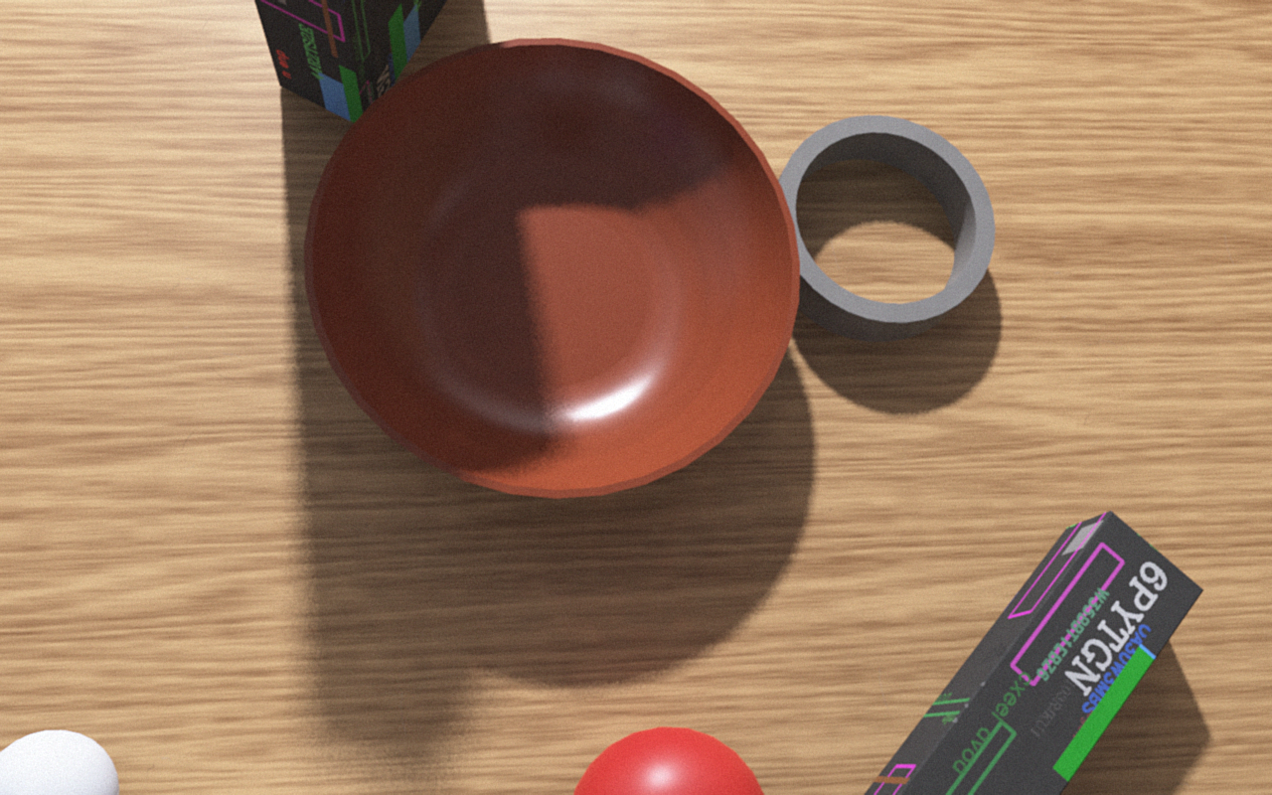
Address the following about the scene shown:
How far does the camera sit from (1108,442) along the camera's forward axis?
50.2cm

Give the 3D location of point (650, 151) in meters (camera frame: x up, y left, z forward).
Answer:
(0.100, -0.006, 0.494)

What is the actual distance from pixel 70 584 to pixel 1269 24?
0.577m

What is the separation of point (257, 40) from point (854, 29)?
0.260 metres

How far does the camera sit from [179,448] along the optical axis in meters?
0.455

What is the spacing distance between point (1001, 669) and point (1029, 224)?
20.1 cm

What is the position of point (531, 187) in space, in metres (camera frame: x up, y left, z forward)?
(0.086, 0.043, 0.498)

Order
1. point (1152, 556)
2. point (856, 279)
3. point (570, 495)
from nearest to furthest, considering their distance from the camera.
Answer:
point (570, 495)
point (1152, 556)
point (856, 279)

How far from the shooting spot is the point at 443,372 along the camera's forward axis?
1.535ft

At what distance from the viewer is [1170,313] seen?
52.3 cm

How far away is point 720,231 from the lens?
0.486m

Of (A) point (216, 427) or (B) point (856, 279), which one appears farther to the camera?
(B) point (856, 279)

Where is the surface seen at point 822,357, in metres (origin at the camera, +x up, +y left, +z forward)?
(0.017, -0.077, 0.497)

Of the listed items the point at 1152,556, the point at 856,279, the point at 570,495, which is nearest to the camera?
the point at 570,495

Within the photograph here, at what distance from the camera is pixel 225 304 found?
473 millimetres

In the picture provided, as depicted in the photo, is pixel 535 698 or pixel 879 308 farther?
pixel 879 308

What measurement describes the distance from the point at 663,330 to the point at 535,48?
0.121 metres

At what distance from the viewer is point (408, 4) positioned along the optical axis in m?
0.479

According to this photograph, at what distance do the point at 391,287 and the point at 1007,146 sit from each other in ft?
0.909

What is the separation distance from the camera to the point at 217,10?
508 mm

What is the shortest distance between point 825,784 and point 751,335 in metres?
0.170

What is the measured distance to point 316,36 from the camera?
447mm
